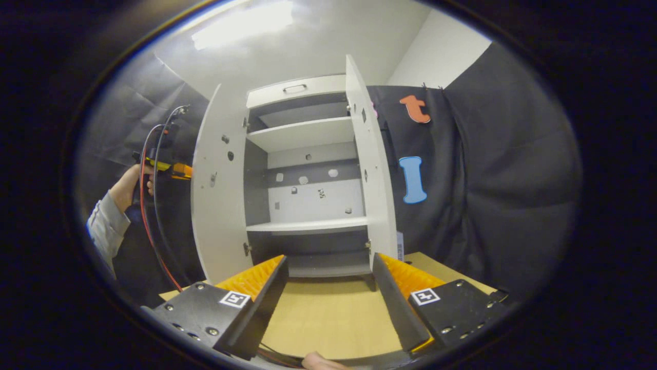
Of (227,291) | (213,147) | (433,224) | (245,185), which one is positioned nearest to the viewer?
(227,291)

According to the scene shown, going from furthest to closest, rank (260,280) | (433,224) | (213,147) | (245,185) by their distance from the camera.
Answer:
(433,224) > (245,185) > (213,147) > (260,280)

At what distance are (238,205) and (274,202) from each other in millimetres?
283

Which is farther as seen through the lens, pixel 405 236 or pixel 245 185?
pixel 405 236

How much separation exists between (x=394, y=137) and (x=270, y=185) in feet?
2.38

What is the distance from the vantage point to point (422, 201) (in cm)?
77.3

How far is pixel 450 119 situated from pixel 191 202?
124.7cm

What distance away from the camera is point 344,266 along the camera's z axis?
58.1 cm

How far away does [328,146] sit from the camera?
776mm

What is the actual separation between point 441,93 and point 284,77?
5.920ft

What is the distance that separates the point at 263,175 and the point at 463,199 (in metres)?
1.07

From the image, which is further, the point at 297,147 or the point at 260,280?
the point at 297,147

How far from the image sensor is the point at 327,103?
0.62 m

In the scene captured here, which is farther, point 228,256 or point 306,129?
point 306,129

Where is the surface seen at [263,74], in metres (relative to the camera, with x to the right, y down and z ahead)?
(-0.817, -1.592, 1.424)

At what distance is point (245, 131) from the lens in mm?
550

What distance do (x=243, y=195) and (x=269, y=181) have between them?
25.5 centimetres

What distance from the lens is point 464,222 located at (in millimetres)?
696

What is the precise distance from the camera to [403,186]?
0.80 m

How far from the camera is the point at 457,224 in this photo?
713mm

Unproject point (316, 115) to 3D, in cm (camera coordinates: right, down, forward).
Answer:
(-6.2, -41.0, 73.9)

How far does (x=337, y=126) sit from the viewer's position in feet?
1.91

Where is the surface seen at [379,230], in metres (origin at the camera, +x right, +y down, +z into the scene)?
(0.113, 0.108, 0.348)
